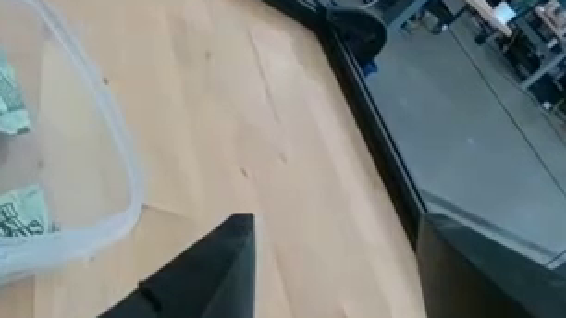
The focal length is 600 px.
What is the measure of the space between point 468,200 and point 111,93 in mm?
3230

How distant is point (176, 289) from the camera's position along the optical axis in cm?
7.4

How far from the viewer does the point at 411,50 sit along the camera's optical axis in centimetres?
461.6

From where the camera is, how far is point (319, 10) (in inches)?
24.67

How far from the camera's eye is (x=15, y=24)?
31.2cm

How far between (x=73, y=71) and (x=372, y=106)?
0.311 m

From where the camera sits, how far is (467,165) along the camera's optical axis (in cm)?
370.8

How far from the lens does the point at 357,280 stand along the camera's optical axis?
389 millimetres

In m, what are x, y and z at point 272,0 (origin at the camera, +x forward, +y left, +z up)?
(0.593, 0.010, 0.158)

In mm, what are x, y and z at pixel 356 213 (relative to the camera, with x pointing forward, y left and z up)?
(446, -54, -40)

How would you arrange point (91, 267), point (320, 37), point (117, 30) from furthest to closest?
point (320, 37), point (117, 30), point (91, 267)

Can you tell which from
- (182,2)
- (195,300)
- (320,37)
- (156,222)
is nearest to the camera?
(195,300)

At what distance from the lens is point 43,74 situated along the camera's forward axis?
30.2cm

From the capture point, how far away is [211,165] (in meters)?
0.356

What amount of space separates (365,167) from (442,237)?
416 mm

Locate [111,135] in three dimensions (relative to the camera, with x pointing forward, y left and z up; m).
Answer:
(0.310, 0.089, 0.012)

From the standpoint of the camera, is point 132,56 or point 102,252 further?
point 132,56

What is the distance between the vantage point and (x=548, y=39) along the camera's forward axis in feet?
16.080

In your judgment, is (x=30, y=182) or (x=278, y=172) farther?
(x=278, y=172)

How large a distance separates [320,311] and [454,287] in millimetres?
261

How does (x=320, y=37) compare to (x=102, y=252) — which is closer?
(x=102, y=252)

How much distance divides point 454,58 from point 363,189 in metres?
5.020
